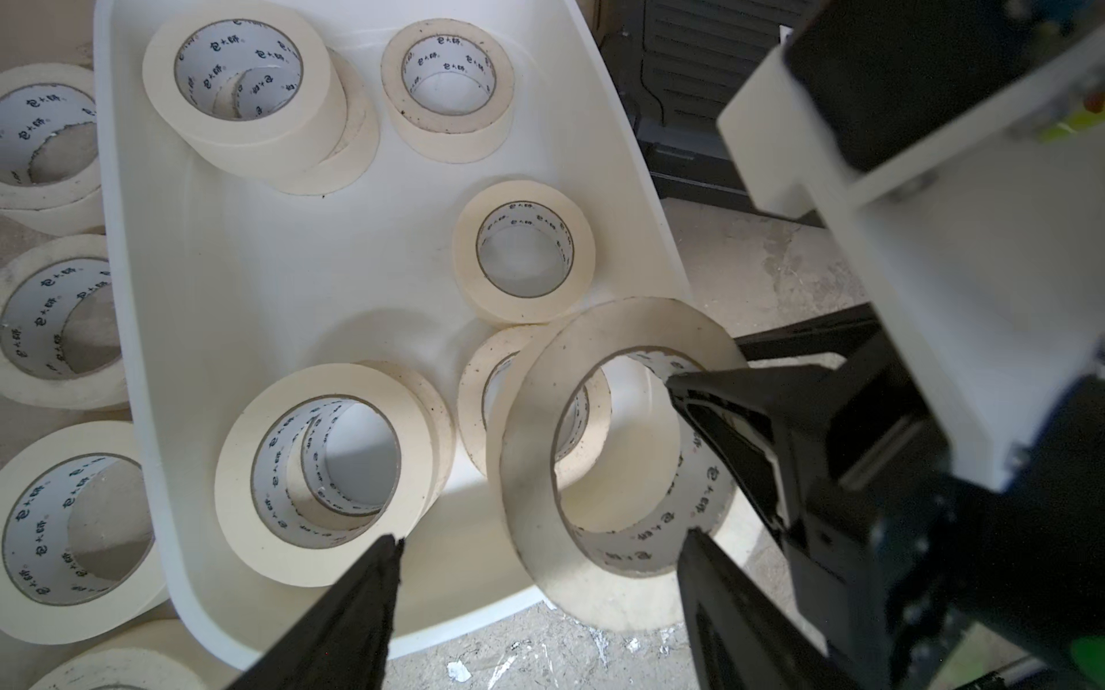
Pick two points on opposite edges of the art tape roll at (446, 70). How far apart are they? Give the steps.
Actual span ~ 10.9 cm
Edges: (384, 90), (514, 90)
Apparent span = 514 - 384 = 130 px
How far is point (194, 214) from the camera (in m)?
0.28
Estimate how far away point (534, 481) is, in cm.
13.5
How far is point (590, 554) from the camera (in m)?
0.14
